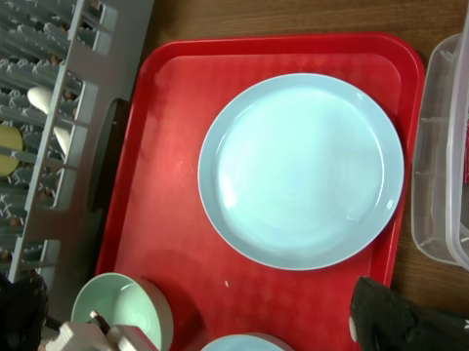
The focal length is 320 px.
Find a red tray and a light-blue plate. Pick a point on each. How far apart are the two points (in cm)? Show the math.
Red tray: at (234, 296), depth ≈ 31.9 cm
Light-blue plate: at (301, 166), depth ≈ 30.7 cm
Offset across the image ≈ 14.6 cm
Depth offset = 31.9 − 30.7 = 1.2 cm
Total distance = √(offset across the image² + depth offset²) = √(14.6² + 1.2²) = 14.6 cm
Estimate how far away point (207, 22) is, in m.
0.380
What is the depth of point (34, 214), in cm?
32.9
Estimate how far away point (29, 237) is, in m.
0.326
